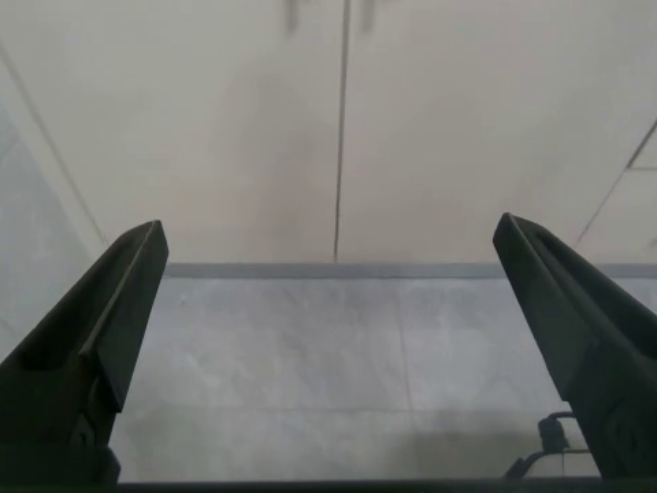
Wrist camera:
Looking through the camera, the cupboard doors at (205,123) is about 0.553 m away.
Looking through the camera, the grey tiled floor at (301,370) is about 0.745 m away.
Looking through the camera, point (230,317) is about 0.794 m away.
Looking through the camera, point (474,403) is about 0.732 m away.
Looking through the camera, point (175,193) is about 0.633 m away.
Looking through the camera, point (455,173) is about 0.642 m away.
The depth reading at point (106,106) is 0.524 m.
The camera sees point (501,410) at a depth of 0.729 m.
